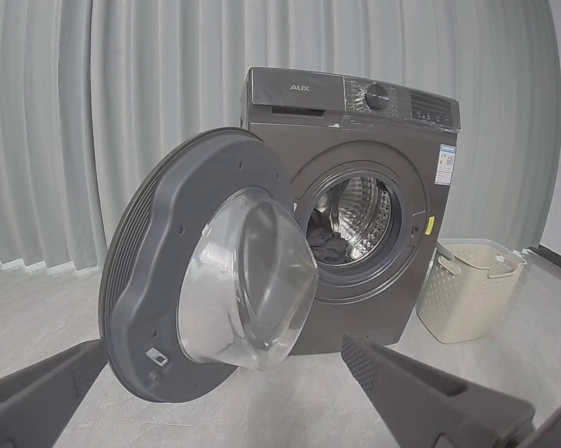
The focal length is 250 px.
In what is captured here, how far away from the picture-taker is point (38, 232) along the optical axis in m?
0.87

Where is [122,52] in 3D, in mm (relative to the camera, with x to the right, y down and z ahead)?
(-616, -731, 762)

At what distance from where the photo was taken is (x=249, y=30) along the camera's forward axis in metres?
0.87

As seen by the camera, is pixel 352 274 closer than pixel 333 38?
Yes

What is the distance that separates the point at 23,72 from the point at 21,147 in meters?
0.37

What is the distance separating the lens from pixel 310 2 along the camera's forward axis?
2.836 ft

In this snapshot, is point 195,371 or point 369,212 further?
point 369,212

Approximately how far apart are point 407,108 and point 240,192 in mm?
506

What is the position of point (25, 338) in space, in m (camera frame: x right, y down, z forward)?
(-0.904, 0.452, 0.563)

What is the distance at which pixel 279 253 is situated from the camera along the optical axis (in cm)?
36.0

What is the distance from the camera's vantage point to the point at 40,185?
0.82 m

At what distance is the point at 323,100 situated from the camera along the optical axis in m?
0.53

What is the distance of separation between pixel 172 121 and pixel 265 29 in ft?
1.81

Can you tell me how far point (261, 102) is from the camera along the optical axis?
0.50 metres

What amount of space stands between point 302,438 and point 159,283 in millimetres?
613

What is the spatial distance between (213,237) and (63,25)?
122.8 centimetres

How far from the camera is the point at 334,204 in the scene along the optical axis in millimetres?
933

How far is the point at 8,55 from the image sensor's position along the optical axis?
55.7cm

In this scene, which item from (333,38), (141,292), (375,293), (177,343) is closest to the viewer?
(141,292)

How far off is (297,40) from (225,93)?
395mm

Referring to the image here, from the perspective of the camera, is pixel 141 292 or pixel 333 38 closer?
pixel 141 292

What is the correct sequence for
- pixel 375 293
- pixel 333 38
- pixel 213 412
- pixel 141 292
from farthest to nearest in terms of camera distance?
pixel 333 38
pixel 375 293
pixel 213 412
pixel 141 292

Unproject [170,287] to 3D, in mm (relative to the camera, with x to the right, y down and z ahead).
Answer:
(-114, 69, 243)
